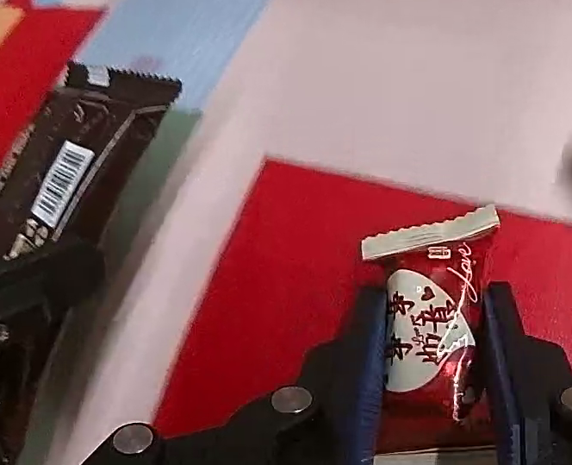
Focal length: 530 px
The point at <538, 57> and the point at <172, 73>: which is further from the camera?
the point at <172, 73>
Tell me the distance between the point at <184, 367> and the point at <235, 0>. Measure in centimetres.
about 17.0 centimetres
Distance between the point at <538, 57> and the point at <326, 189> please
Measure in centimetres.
about 9.2 centimetres
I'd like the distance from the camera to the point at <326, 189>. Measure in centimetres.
about 17.7 centimetres
